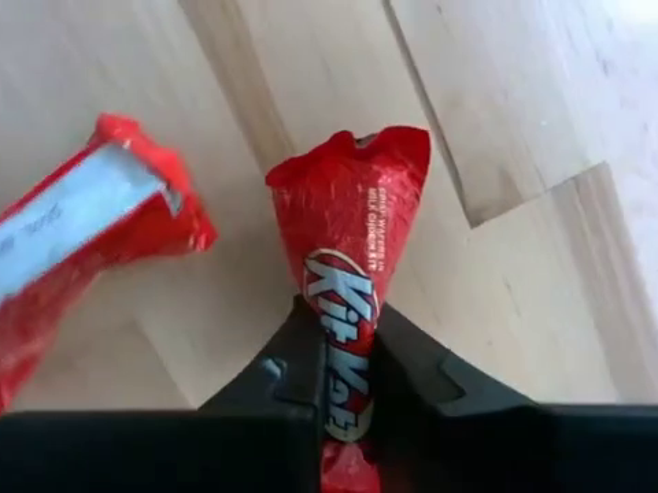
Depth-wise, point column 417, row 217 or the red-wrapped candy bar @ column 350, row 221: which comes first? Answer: The red-wrapped candy bar @ column 350, row 221.
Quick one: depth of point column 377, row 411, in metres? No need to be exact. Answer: 0.08 m.
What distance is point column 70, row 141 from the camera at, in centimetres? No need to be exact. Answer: 10 cm.
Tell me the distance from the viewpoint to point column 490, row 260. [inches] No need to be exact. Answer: 5 in.
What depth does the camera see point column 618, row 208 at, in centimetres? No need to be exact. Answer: 13 cm.
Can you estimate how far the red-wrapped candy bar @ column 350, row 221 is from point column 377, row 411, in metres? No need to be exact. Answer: 0.04 m.
